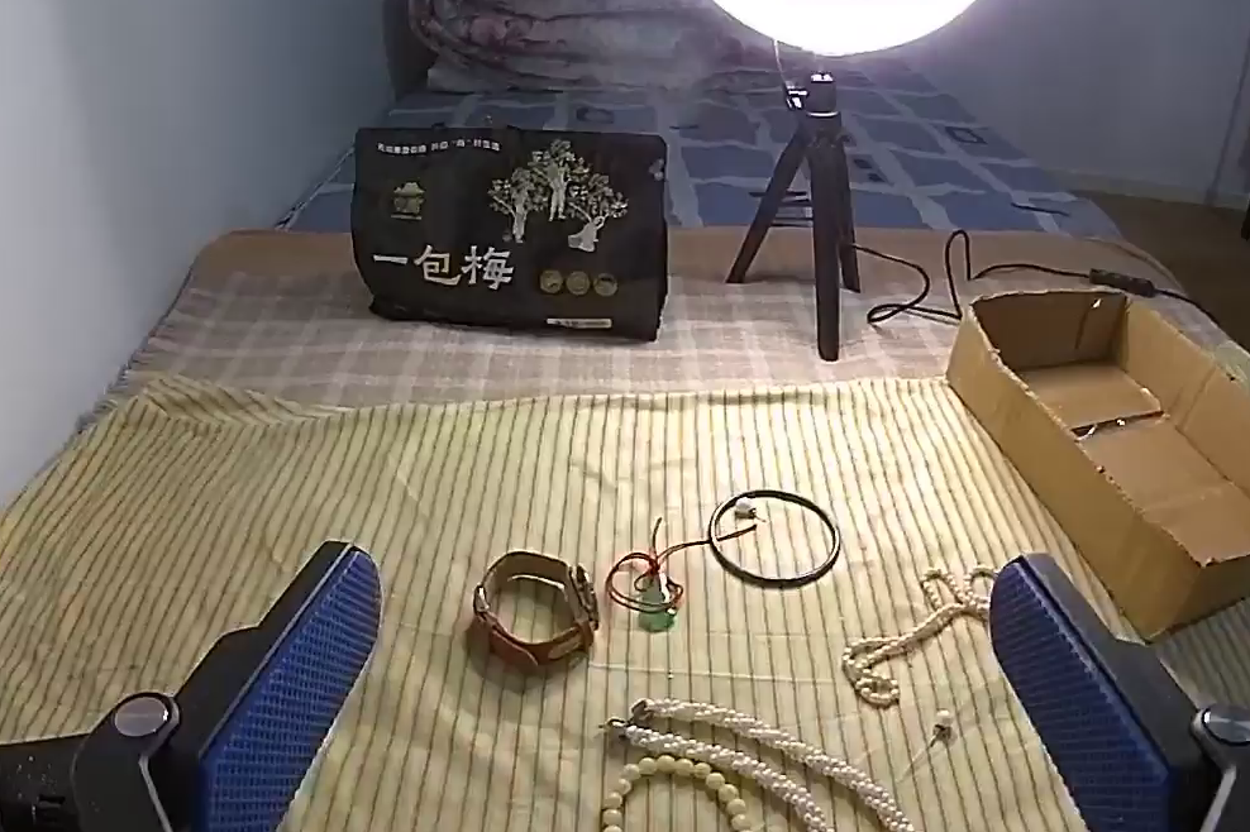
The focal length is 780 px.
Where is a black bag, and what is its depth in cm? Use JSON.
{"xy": [487, 226], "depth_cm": 54.7}
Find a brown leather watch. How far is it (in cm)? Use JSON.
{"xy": [523, 564], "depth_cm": 36.7}
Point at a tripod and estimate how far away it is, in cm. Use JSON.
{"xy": [817, 124], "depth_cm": 54.1}
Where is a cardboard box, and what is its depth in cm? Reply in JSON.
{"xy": [1183, 489], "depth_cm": 42.8}
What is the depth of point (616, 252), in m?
0.545
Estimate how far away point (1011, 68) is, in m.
1.771
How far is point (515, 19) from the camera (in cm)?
116.9
